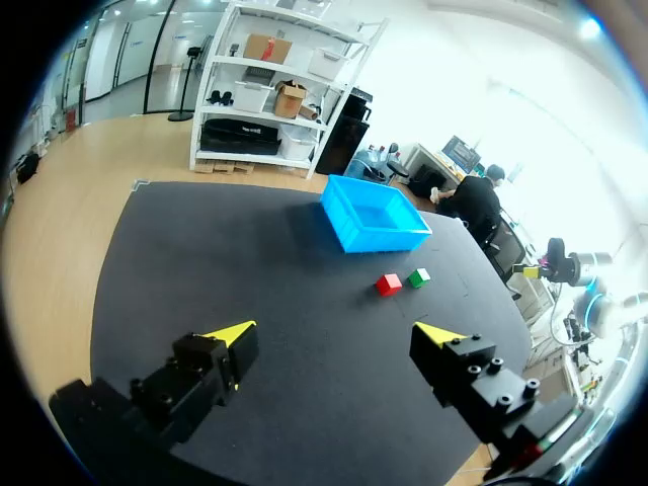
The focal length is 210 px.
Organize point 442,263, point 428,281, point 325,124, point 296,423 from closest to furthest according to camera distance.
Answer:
point 296,423 < point 428,281 < point 442,263 < point 325,124

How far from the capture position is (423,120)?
2.277 meters

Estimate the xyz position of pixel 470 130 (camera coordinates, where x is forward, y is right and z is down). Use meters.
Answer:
(2.538, 2.209, -1.903)

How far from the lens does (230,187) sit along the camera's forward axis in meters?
0.397

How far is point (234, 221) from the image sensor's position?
34.5 centimetres

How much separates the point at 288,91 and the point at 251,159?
2.115 ft

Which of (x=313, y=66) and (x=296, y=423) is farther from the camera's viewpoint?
(x=313, y=66)

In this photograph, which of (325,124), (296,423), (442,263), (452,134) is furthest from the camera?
(452,134)

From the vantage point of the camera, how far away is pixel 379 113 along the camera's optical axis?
80.51 inches

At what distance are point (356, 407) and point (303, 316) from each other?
0.149 m

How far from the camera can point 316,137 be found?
5.911 feet

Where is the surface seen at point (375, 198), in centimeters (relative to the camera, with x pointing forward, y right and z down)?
(54.5, 10.9, -12.8)

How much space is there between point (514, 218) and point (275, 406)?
3304 millimetres

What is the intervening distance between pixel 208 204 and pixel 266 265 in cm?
17.2

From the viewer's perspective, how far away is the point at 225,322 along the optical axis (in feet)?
0.759

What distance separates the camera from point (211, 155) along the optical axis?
4.539ft

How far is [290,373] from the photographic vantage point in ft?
0.734

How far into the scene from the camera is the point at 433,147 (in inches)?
103.68

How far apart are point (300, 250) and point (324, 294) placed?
0.292ft

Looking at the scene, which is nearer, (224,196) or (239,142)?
(224,196)

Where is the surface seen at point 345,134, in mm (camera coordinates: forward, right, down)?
(1847, 115, -1093)

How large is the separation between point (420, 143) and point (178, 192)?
295.6cm
